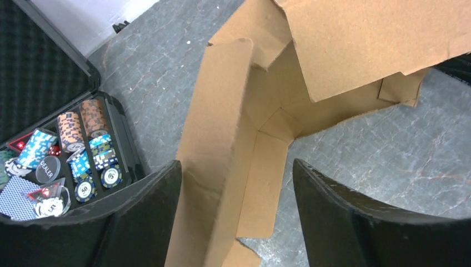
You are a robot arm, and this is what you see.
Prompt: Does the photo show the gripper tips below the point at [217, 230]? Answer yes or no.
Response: No.

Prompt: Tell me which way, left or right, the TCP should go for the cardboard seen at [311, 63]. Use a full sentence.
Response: In this image, the cardboard seen at [311, 63] sits on the gripper's right.

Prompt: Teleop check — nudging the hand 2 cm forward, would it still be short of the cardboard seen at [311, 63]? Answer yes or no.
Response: Yes

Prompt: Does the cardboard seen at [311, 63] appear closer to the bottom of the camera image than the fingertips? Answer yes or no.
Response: No.

